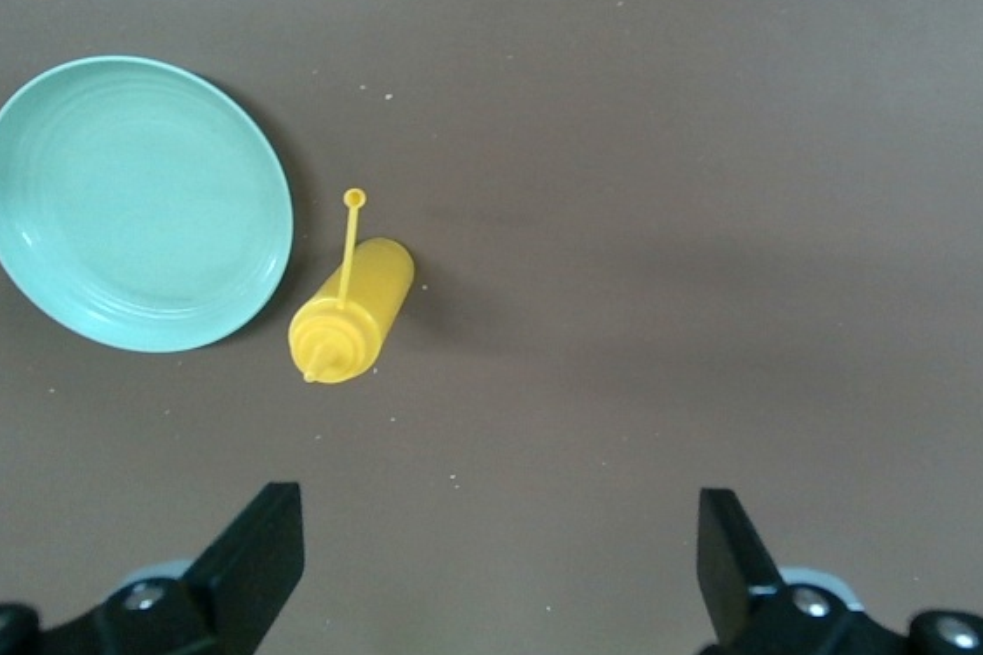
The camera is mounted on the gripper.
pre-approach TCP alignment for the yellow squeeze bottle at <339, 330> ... Left by 9.5cm and up by 0.1cm
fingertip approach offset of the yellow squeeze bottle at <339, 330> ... 18.1cm
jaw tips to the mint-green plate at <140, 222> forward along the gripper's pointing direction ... 31.0cm
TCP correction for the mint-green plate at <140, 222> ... Left by 27.0cm and up by 4.8cm
